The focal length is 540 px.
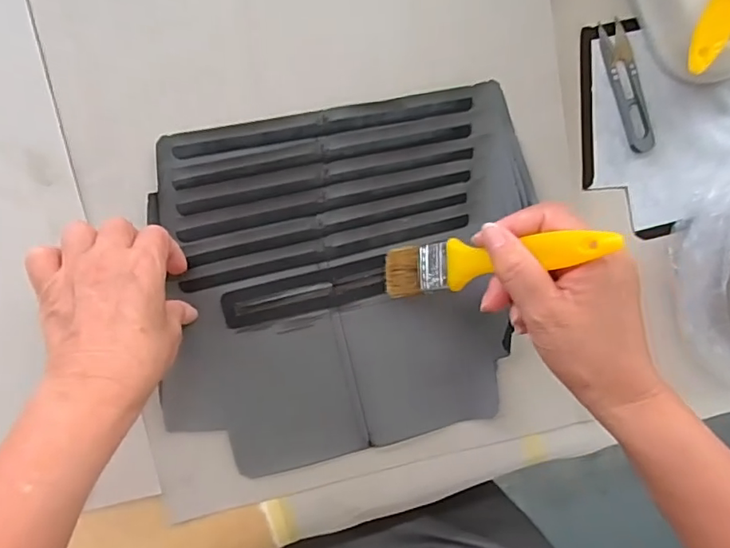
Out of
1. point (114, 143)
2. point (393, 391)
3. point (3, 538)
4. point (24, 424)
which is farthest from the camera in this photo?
point (393, 391)

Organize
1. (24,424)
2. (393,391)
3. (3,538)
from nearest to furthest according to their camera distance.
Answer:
(3,538)
(24,424)
(393,391)

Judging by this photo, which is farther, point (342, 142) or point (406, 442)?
point (406, 442)

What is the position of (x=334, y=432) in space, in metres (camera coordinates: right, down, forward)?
(-0.025, 0.127, 0.435)

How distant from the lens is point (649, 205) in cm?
45.1

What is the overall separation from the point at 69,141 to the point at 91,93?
0.125 ft

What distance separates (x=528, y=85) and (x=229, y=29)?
227 millimetres

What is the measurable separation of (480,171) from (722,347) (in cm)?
22.4

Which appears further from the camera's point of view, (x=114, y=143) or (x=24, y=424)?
(x=114, y=143)

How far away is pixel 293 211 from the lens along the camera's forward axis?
0.409 metres

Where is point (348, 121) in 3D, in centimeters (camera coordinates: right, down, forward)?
(-1.3, -11.4, 40.7)

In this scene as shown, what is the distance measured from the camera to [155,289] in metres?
0.322

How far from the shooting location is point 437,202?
0.426 meters

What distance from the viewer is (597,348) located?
0.980 feet

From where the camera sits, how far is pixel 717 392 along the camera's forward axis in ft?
1.568

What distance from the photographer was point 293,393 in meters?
0.431

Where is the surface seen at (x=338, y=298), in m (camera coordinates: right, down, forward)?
(-0.021, 0.019, 0.421)

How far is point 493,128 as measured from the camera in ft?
1.373

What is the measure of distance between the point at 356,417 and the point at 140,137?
26.7cm

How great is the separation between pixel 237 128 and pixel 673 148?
34.8cm

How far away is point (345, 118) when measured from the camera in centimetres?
40.7

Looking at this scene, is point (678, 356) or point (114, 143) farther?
point (678, 356)

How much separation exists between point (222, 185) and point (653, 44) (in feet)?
1.138
